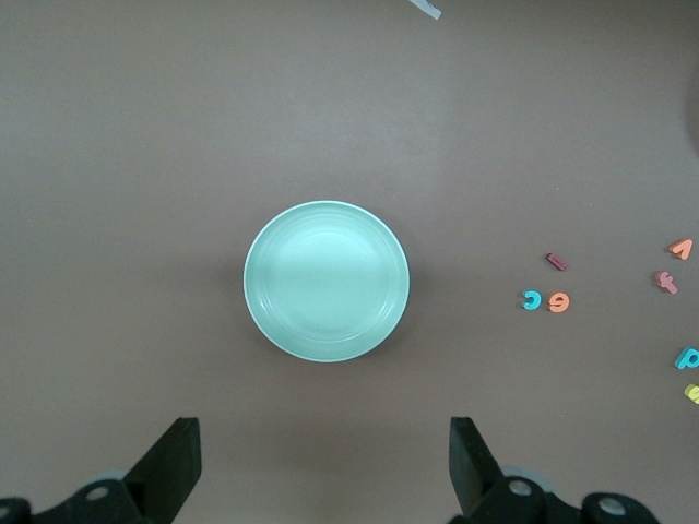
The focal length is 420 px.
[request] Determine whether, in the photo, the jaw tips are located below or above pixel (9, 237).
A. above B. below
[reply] B
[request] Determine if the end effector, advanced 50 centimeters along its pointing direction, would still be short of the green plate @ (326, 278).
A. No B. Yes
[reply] A
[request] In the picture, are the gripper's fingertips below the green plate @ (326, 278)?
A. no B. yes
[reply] B
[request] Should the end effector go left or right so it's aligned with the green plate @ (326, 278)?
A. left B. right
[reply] A
